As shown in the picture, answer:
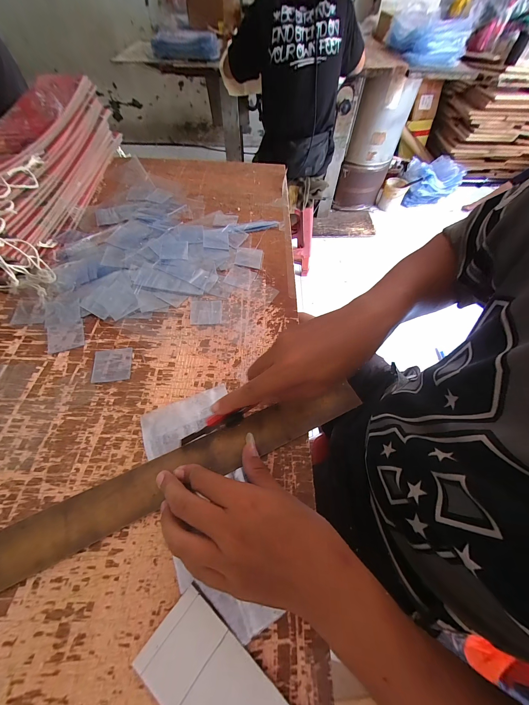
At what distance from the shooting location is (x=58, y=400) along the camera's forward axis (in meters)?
0.29

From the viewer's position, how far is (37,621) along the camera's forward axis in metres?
0.20

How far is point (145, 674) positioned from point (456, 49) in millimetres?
2514

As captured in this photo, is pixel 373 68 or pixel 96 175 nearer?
pixel 96 175

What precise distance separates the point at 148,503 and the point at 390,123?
2.52 meters

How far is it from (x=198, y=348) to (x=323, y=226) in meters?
2.10

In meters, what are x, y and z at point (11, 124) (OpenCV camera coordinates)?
(-0.501, -0.451, 0.484)

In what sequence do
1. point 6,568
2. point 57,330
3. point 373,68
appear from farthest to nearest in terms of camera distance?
1. point 373,68
2. point 57,330
3. point 6,568

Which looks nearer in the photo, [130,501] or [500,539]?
[500,539]

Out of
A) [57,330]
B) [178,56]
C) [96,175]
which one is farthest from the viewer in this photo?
[178,56]

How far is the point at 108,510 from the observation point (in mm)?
237

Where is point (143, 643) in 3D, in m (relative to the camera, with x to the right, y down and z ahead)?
(-0.098, 0.236, 0.198)

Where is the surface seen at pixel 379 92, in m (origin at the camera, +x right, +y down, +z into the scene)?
(0.714, -1.612, 1.517)

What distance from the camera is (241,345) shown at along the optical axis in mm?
354

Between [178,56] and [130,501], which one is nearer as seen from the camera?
[130,501]

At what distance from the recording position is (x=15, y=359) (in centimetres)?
32.0

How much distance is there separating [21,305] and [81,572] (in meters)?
0.36

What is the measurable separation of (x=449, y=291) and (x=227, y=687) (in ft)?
1.46

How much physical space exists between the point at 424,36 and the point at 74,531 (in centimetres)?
242.3

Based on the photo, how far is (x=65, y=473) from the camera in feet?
0.84

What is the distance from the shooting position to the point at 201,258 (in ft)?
1.40

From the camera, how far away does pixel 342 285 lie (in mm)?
1895

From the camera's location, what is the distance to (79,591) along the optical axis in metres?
0.21
